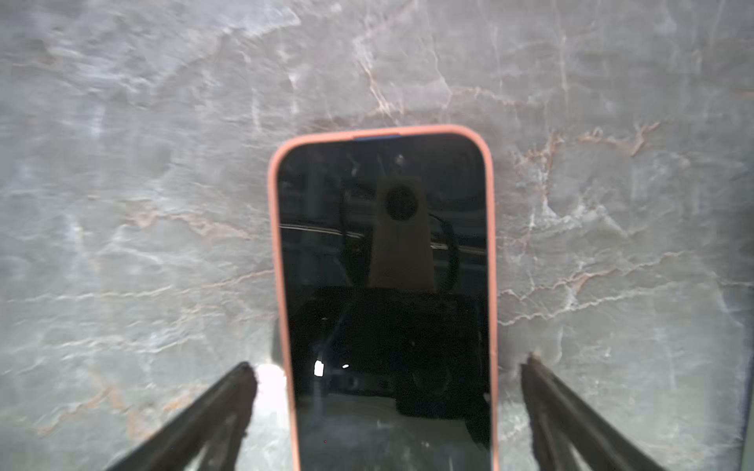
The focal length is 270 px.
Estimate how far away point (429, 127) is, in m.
0.093
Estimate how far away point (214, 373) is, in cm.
10.7
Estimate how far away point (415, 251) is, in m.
0.097
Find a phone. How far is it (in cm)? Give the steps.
Location: (383, 203)
Endpoints: (279, 306), (496, 296)
Apparent size = sqrt((496 - 279)^2 + (306 - 296)^2) = 217 px
Physical size ≈ 8.1 cm
Distance = focal length * physical size / apparent size = 270 * 8.1 / 217 = 10.1 cm
